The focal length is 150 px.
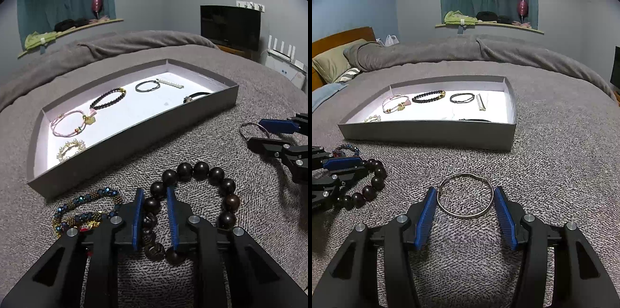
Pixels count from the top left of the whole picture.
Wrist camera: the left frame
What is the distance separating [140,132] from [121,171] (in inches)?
1.63

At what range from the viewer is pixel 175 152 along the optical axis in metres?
0.14

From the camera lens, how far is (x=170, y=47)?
60.1cm

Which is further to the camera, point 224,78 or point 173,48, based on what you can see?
point 173,48

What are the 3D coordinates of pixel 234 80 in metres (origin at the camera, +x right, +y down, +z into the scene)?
(0.191, -0.176, 0.276)

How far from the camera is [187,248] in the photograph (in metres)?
0.06

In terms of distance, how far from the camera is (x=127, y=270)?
76 millimetres

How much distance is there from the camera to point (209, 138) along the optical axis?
15.3 cm

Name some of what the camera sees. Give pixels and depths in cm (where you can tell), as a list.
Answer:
- grey tray (132, 151): 14.3 cm
- dark wooden bead bracelet (203, 169)
- dark screen (228, 28)

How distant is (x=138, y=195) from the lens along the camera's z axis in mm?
100

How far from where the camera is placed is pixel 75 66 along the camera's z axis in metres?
0.50

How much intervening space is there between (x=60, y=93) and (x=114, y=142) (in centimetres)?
34.7

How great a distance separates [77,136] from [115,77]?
14.8 cm

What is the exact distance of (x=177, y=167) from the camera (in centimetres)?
12.7

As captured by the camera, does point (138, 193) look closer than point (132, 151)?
Yes

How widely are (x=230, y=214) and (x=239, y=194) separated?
1.09 inches

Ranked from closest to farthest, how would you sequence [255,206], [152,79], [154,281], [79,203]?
[154,281] < [255,206] < [79,203] < [152,79]

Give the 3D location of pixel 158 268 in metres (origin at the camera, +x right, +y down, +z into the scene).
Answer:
(0.003, 0.077, 0.076)
